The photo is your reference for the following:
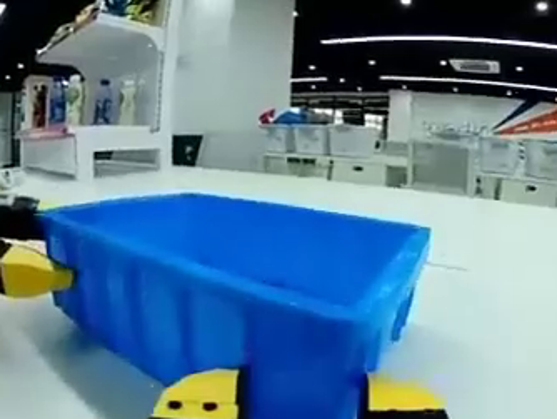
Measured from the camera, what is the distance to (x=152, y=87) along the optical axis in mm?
1196

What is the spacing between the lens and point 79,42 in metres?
1.081

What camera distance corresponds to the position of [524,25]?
333.8 centimetres

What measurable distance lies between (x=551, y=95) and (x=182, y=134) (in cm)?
615.0

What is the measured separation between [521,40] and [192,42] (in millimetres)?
4303

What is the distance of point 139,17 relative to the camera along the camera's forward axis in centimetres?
109.3

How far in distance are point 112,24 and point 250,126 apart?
219.5 centimetres

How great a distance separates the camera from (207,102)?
2.846m

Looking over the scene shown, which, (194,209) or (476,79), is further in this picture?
(476,79)

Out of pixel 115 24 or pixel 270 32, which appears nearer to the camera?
pixel 115 24

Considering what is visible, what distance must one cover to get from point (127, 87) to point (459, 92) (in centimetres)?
595.2

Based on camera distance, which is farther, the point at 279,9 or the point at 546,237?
the point at 279,9

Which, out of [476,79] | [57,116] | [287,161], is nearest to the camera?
[57,116]

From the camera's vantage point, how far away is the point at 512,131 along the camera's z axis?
5128 millimetres

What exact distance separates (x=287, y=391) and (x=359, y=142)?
257.2cm

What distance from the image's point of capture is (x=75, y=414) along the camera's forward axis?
0.137m

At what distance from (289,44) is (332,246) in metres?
3.789

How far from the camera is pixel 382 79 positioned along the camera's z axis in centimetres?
541.6

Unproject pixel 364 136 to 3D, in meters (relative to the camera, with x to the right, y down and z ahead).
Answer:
(0.635, -0.546, 2.525)

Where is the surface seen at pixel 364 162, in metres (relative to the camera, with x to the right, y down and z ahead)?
(0.620, -0.338, 2.482)

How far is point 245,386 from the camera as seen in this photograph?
0.104m

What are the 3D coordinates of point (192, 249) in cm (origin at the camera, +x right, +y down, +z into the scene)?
(-7.8, 3.6, 31.1)

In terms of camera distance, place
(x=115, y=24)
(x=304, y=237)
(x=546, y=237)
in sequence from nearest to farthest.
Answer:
(x=304, y=237)
(x=546, y=237)
(x=115, y=24)
